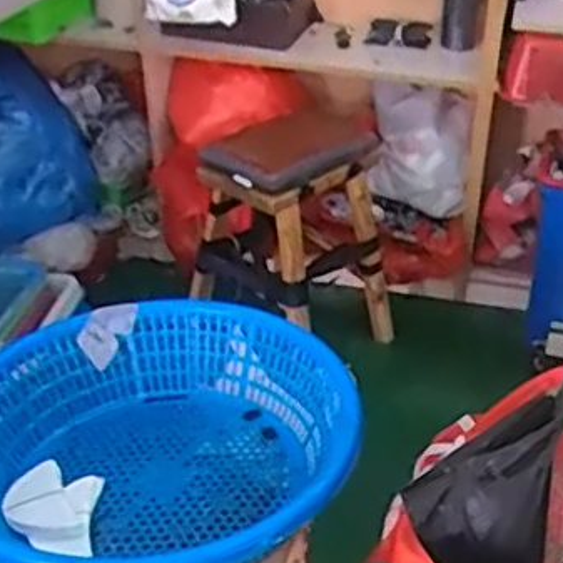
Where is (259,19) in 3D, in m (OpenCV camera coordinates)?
(-0.044, -0.619, 2.382)

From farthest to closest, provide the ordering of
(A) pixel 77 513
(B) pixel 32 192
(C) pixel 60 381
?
(B) pixel 32 192
(C) pixel 60 381
(A) pixel 77 513

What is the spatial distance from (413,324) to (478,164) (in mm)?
426

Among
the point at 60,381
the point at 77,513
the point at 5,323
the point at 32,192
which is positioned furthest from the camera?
the point at 32,192

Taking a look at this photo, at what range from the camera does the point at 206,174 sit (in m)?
2.118

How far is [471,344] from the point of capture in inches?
89.22

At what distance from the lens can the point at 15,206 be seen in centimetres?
243.3

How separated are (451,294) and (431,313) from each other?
0.073 metres

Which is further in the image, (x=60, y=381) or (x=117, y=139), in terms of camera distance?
(x=117, y=139)

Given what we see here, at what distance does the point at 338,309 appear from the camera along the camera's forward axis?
7.763 ft

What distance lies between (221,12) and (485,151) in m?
0.680

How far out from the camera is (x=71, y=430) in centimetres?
139.9

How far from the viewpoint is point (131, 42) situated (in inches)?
99.68

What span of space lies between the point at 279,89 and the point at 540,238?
29.03 inches

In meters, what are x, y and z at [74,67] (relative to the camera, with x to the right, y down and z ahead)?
(-0.527, -0.543, 2.624)

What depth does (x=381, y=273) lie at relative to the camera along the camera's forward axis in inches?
89.32

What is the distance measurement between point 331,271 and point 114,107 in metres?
0.825

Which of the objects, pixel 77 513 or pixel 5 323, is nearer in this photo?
pixel 77 513

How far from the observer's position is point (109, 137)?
2.548m

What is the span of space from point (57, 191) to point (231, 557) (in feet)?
5.199

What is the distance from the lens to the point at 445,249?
2.408 metres

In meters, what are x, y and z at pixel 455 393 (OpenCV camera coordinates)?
(0.414, 0.266, 2.206)

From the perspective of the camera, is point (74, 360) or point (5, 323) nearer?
point (74, 360)
